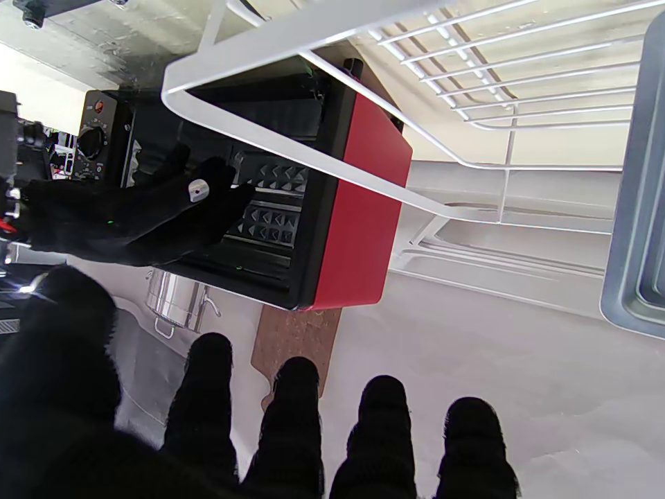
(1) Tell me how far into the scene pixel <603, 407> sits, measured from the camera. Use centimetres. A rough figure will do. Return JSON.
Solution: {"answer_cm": 45}
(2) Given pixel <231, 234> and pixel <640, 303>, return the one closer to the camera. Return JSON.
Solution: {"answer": "pixel <640, 303>"}
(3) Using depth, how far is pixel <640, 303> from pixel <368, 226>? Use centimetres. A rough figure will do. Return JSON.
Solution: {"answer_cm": 18}
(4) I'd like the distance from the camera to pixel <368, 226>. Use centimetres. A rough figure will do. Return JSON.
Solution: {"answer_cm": 33}
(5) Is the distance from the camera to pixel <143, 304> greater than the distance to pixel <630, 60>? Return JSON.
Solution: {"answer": true}
